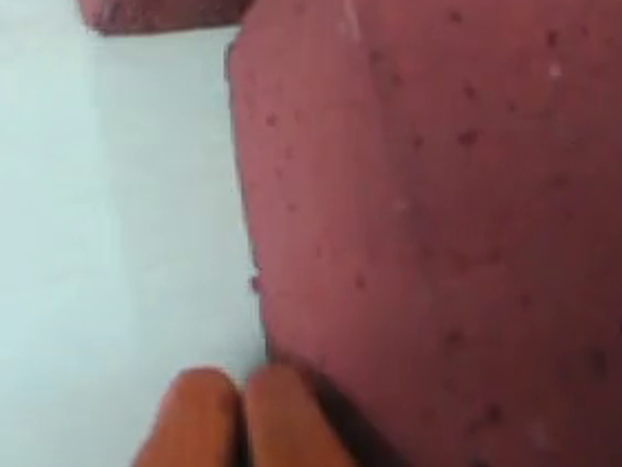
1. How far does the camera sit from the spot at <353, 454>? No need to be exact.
approx. 11 cm
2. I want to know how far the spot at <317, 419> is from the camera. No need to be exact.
approx. 10 cm
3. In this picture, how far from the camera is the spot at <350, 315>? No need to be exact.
approx. 11 cm
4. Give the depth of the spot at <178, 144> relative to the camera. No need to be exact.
approx. 14 cm
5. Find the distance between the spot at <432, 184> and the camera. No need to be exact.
approx. 10 cm
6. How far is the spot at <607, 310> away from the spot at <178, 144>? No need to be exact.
approx. 6 cm
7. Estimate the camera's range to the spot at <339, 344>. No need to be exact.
approx. 11 cm
